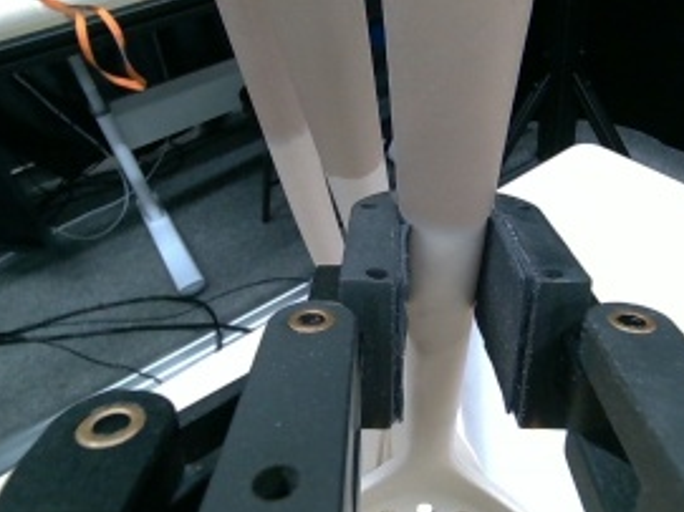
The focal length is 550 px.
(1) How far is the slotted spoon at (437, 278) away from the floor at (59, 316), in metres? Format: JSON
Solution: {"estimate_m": 1.65}
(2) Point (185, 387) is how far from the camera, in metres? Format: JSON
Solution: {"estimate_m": 0.47}
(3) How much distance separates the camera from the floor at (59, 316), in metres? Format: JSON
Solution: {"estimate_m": 1.56}
